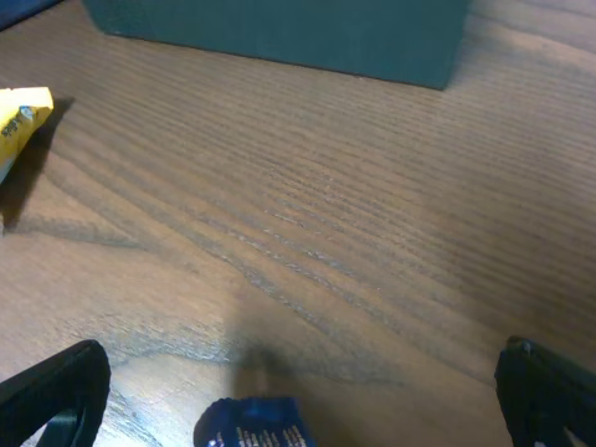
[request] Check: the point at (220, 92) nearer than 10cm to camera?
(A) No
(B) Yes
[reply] (A) No
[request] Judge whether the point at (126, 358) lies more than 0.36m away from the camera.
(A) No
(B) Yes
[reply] (A) No
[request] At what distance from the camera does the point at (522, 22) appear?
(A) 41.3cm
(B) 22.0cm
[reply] (B) 22.0cm
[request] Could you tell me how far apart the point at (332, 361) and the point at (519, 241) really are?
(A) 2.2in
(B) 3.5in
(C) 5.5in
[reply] (B) 3.5in
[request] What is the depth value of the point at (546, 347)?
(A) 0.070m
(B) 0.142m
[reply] (B) 0.142m
